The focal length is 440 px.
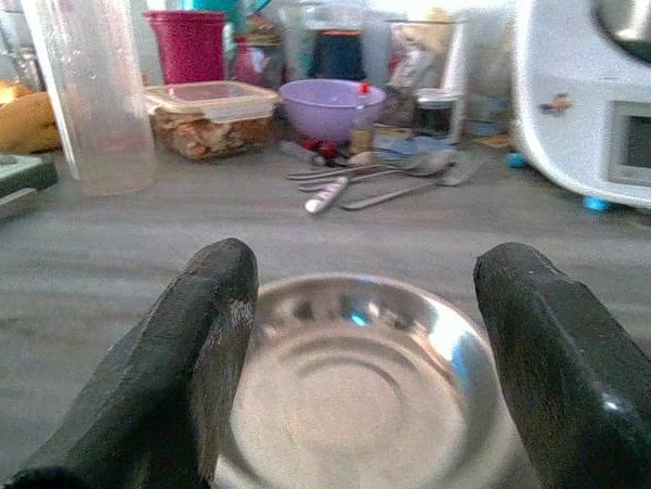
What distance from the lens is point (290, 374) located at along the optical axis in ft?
0.718

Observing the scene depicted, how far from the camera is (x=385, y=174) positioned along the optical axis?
0.462 meters

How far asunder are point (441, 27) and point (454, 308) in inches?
18.99

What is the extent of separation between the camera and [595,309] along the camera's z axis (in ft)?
0.223

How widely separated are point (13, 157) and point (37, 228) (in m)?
0.133

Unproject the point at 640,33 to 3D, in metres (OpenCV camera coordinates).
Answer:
(0.297, -0.199, 0.406)

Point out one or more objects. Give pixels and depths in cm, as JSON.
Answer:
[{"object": "steel bowl", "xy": [360, 388], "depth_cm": 21.1}]

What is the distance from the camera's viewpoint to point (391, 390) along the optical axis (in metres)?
0.211

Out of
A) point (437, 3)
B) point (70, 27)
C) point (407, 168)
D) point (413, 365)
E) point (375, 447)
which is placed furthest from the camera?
point (437, 3)

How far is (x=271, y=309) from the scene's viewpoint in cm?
24.8

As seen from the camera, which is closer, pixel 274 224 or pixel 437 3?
pixel 274 224

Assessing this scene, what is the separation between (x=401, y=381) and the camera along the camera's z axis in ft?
0.708

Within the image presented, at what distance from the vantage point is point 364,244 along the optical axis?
339 millimetres

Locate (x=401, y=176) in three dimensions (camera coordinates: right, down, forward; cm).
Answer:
(8.0, -7.3, 46.5)

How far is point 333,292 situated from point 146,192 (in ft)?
0.816

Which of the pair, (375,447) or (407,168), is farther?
(407,168)

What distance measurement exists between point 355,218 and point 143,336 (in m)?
0.321

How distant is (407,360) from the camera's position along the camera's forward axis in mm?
228
